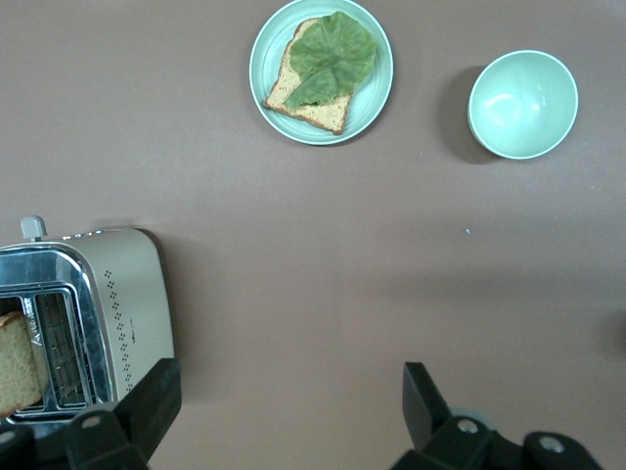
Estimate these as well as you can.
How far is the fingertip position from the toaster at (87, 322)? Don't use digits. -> Three hundred sixty-three millimetres.
